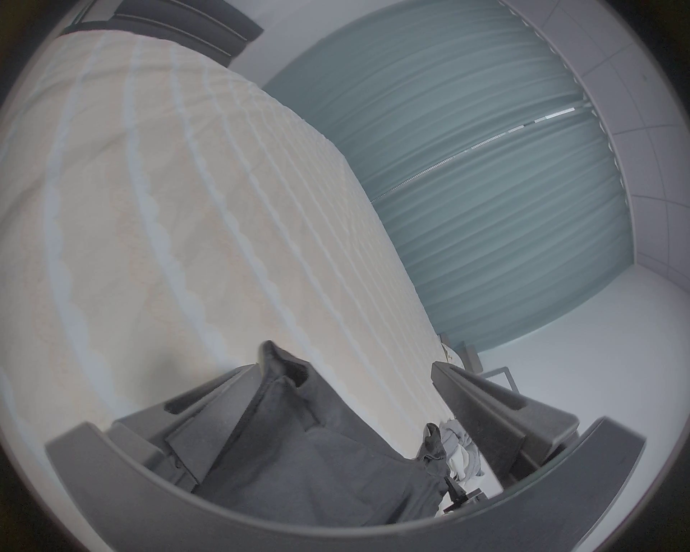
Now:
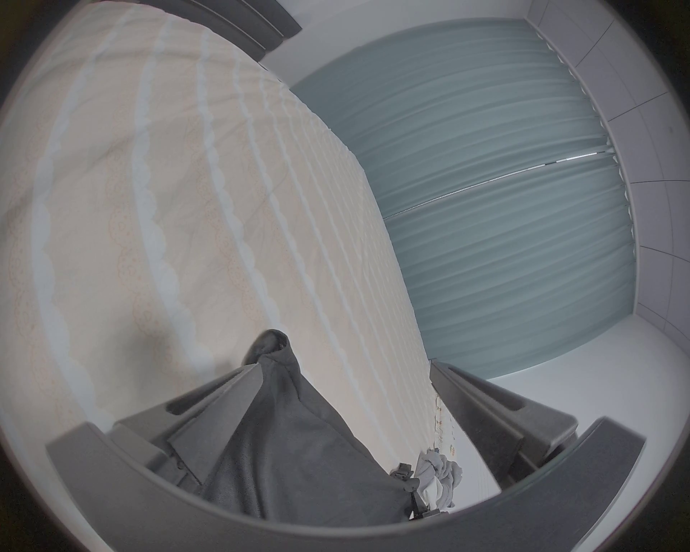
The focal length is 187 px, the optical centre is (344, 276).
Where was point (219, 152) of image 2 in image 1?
[199, 142]
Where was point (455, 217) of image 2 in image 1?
[443, 189]
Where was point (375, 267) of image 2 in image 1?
[365, 241]
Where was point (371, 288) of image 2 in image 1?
[363, 259]
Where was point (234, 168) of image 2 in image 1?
[214, 154]
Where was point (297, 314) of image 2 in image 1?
[284, 273]
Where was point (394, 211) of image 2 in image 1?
[381, 192]
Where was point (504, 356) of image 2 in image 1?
[511, 322]
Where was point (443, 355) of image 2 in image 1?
[449, 328]
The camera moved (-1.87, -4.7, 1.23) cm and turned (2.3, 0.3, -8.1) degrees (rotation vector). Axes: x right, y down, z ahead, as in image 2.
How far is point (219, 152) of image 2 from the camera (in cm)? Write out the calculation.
Same point in image 1: (199, 142)
Lens distortion: too large to triangulate
Estimated depth ≈ 15.1 cm
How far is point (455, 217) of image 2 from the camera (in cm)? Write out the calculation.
Same point in image 1: (443, 189)
Lens distortion: too large to triangulate
Estimated depth ≈ 117.6 cm
